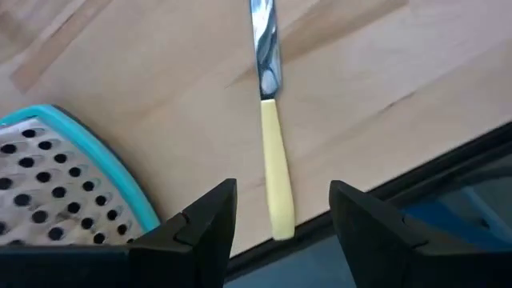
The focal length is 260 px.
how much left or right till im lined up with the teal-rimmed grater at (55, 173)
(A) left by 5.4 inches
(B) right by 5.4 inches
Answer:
A
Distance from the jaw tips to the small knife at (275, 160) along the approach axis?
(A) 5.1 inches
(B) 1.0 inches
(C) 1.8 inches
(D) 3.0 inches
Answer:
D
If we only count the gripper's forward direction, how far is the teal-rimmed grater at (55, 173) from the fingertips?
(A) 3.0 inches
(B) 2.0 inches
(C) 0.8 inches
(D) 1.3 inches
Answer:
B
